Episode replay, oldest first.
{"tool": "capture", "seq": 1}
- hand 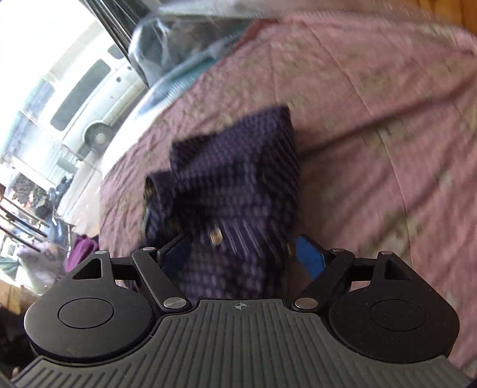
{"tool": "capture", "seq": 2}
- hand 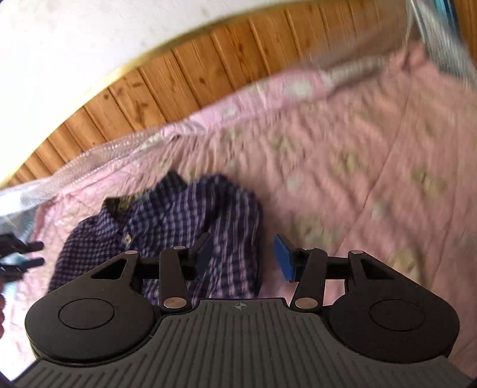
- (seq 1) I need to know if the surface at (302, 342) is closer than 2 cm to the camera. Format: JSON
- {"value": false}
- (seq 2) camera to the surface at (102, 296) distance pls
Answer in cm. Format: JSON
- {"value_cm": 5.7}
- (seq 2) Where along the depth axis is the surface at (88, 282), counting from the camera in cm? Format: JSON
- {"value_cm": 6.2}
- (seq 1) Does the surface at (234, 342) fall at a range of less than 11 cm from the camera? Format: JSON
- {"value": true}
